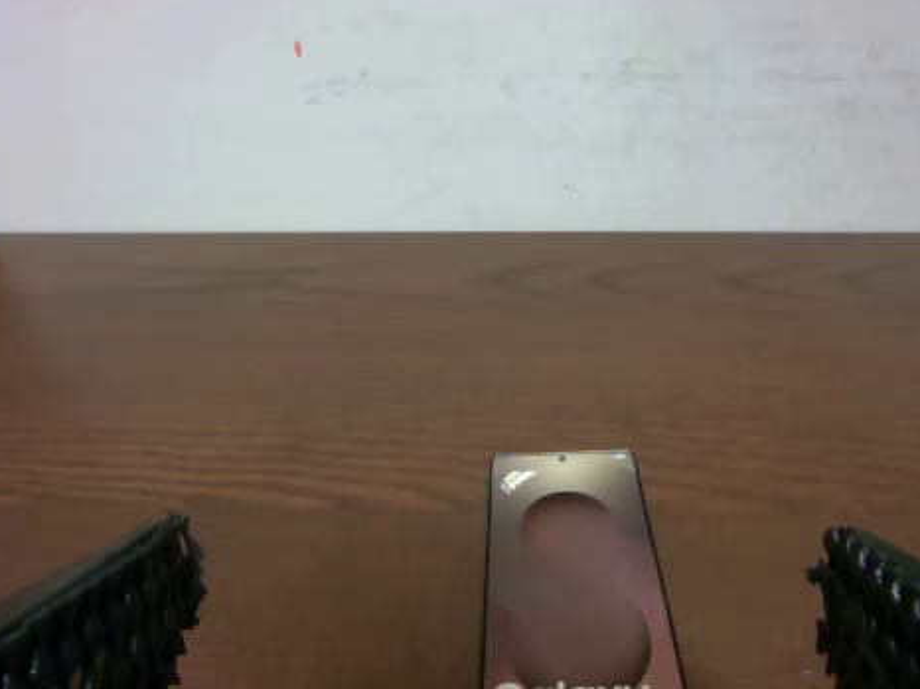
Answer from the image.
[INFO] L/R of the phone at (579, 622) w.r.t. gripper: right
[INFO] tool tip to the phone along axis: 112mm
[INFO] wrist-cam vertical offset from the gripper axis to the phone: down 148mm
